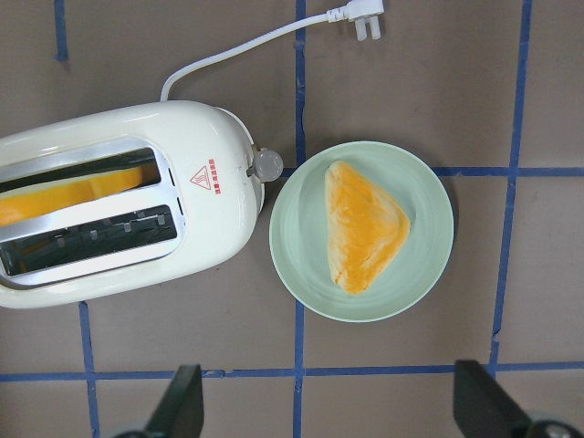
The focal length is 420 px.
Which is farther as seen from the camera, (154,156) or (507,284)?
(507,284)

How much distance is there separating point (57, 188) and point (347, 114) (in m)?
0.302

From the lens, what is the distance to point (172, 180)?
0.305m

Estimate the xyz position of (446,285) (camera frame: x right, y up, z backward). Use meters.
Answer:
(0.175, -0.081, -0.494)

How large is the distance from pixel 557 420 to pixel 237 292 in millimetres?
440

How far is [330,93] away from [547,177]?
0.264 meters

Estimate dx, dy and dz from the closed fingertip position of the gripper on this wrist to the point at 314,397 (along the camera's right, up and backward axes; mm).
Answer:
(10, -160, -353)

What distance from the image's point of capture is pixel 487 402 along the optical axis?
0.119 m

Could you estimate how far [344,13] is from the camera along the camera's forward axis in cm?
42.0

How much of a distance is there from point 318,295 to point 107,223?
0.237 meters

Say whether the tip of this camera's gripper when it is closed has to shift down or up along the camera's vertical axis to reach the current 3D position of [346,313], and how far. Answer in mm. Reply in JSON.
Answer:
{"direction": "down", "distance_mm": 50}

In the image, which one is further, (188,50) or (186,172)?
(188,50)

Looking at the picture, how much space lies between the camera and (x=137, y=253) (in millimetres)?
313

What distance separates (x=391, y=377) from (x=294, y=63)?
0.382 metres

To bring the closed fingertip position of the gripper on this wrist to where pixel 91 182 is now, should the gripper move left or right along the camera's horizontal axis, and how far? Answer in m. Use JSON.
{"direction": "left", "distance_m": 0.138}

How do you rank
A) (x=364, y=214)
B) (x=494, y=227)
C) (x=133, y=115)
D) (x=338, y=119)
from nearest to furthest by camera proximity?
(x=133, y=115)
(x=364, y=214)
(x=338, y=119)
(x=494, y=227)

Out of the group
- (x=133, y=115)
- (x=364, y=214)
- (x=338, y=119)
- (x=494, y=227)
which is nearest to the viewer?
(x=133, y=115)

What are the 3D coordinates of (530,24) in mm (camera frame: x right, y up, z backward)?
(248, 204, -445)

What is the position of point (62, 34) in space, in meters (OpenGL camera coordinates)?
(-0.238, 0.184, -0.425)

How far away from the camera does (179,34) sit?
43.0 cm

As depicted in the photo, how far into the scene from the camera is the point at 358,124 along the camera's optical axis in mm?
456

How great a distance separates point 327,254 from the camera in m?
0.475

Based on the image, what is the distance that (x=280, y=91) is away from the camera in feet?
1.462

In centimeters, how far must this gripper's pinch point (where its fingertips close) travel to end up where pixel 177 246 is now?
18.6

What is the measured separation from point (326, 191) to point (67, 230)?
0.792 ft

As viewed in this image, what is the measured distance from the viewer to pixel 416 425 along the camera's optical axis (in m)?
0.526

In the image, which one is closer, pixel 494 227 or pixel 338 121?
pixel 338 121
